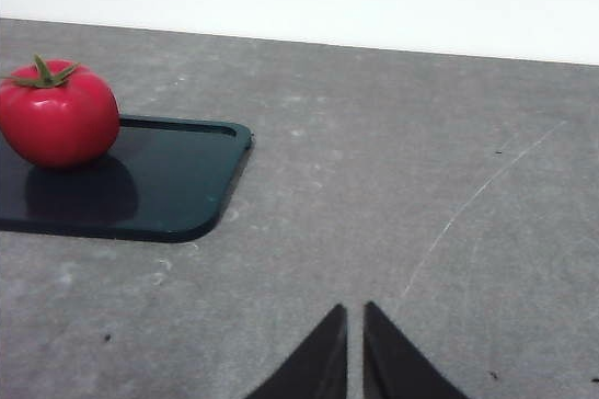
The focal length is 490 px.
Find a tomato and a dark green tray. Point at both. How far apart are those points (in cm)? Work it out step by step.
Tomato: pixel (55, 110), depth ~ 33.1 cm
Dark green tray: pixel (160, 186), depth ~ 35.8 cm
Offset in the image plane ~ 7.8 cm
Depth offset = 35.8 - 33.1 = 2.7 cm
Distance = sqrt(offset in the image plane**2 + depth offset**2) = sqrt(7.8**2 + 2.7**2) = 8.3 cm
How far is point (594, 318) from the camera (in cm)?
28.7
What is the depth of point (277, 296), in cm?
28.3
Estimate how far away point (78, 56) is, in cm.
57.3
